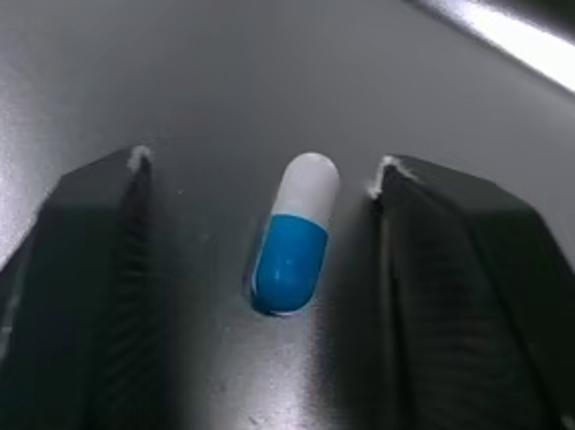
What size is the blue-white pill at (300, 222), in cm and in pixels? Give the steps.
Actual span ~ 2.3 cm
Opposite edges: (276, 311), (320, 153)
Span in pixels = sqrt((320 - 276)**2 + (311 - 153)**2) = 164 px
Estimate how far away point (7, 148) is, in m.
0.106
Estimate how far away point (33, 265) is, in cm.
7.1
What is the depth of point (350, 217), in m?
0.106
